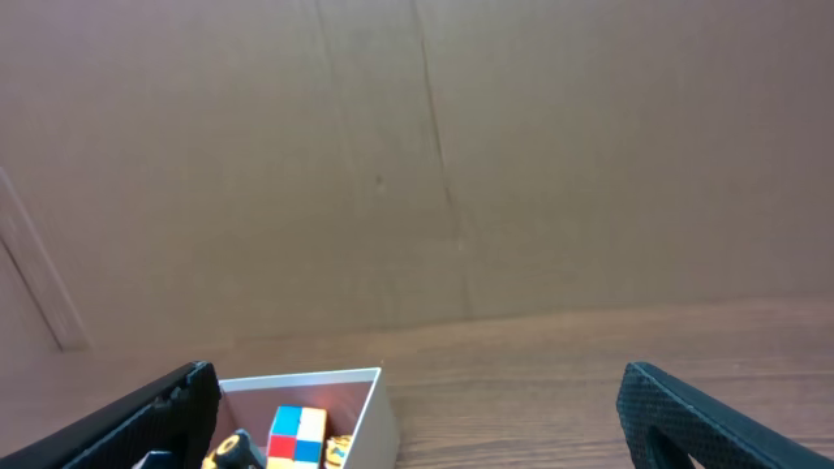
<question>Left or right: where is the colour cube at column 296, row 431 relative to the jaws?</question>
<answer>left</answer>
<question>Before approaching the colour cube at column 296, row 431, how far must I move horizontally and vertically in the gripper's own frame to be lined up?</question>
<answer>left by 117 millimeters and down by 280 millimeters</answer>
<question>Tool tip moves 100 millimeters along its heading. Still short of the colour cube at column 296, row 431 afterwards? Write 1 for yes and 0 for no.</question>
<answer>1</answer>
